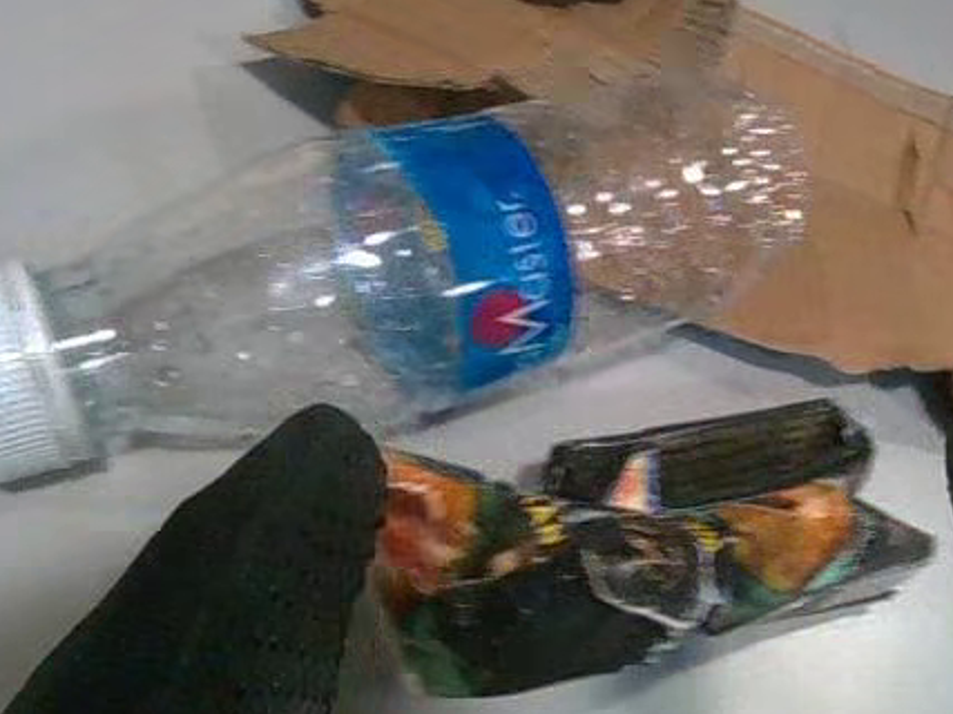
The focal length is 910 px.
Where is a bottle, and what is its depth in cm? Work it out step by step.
Location: (382, 271)
Opposite edges: (326, 139), (421, 422)
Span in the image = sqrt((421 - 326)**2 + (422 - 139)**2) = 299 px
Actual span ~ 5.3 cm
Distance = focal length * actual span / span in the image = 910 * 5.3 / 299 = 16.1 cm
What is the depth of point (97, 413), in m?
0.131
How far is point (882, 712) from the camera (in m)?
0.189
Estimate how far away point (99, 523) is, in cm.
14.0
